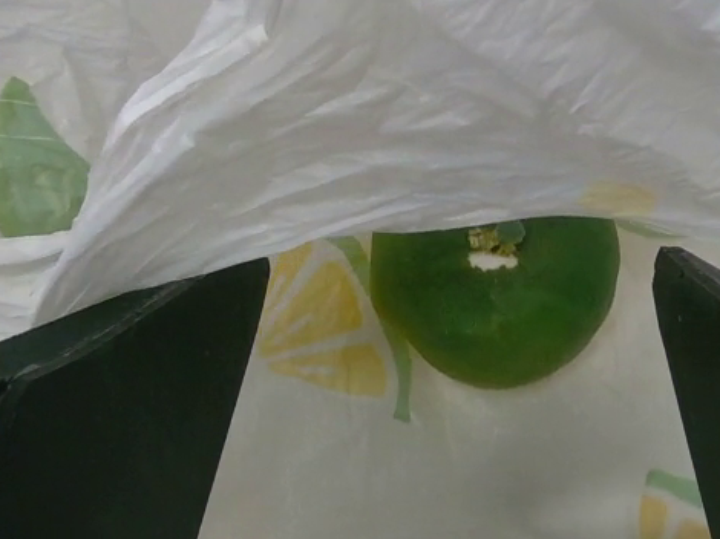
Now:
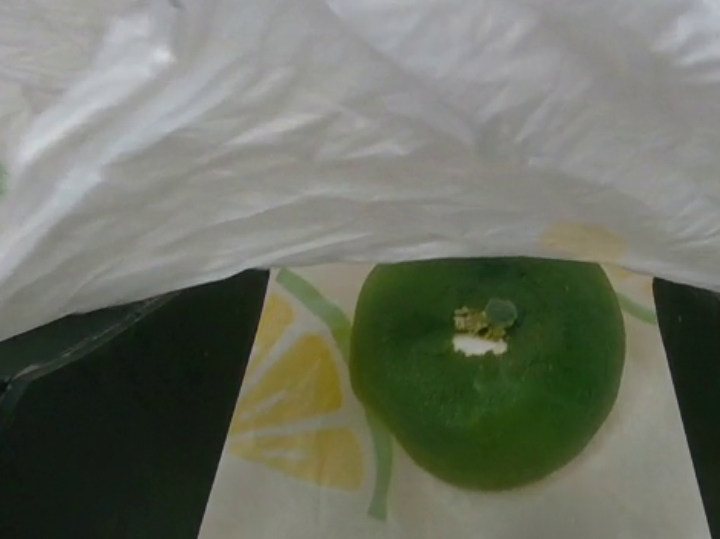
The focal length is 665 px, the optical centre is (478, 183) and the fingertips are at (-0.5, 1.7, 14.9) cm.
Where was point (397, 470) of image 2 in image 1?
[416, 375]
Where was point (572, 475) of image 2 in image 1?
[576, 370]
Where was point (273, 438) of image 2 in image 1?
[305, 357]
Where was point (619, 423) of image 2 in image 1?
[617, 323]
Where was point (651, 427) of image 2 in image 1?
[644, 325]
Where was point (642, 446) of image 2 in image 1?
[637, 343]
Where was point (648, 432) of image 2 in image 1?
[642, 329]
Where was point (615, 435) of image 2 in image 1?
[613, 334]
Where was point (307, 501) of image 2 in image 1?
[339, 409]
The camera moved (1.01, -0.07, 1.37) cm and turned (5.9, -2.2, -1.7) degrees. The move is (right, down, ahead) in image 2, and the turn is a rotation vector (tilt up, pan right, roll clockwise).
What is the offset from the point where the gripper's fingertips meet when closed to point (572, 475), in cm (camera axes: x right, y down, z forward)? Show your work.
In image 1: (576, 370)
Lens distortion: small
Corrected for the turn = (576, 370) rotated by (-5.9, 2.2, 1.7) degrees = (599, 451)
Shift in x = 599 − 572 = 27 px
Pixels from centre = 599 − 478 = 121 px
Depth = (focal length × move right − pixels from centre × move ahead) ÷ shift = (665 × 1.01 − 121 × 1.37) ÷ 27 = (671.65 − 165.77) ÷ 27 = 505.88 ÷ 27 = 18.7 cm
Right of the camera = (x − centre x) × depth ÷ focal length = (572 − 478) × 18.7 ÷ 665 = 2.6 cm
Down from the camera = (y − centre y) × depth ÷ focal length = (475 − 183) × 18.7 ÷ 665 = 8.2 cm
Offset = (right, down, depth) − fingertips = (2.6, 8.2, 18.7) − (-0.5, 1.7, 14.9) = (3.1, 6.5, 3.8) cm
Would the fingertips close on that exact spot? no
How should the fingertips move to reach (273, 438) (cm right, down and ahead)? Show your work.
In image 1: (305, 357)
Lens distortion: small
Corrected for the turn = (305, 357) rotated by (-5.9, 2.2, 1.7) degrees = (321, 425)
Shift in x = 321 − 273 = 48 px
Pixels from centre = 321 − 478 = -157 px
Depth = (focal length × move right − pixels from centre × move ahead) ÷ shift = (665 × 1.01 − (-157) × 1.37) ÷ 48 = (671.65 − (-215.09)) ÷ 48 = 886.74 ÷ 48 = 18.5 cm
Right of the camera = (x − centre x) × depth ÷ focal length = (273 − 478) × 18.5 ÷ 665 = -5.7 cm
Down from the camera = (y − centre y) × depth ÷ focal length = (438 − 183) × 18.5 ÷ 665 = 7.1 cm
Offset = (right, down, depth) − fingertips = (-5.7, 7.1, 18.5) − (-0.5, 1.7, 14.9) = (-5.2, 5.4, 3.6) cm
Would the fingertips close on that exact spot? no
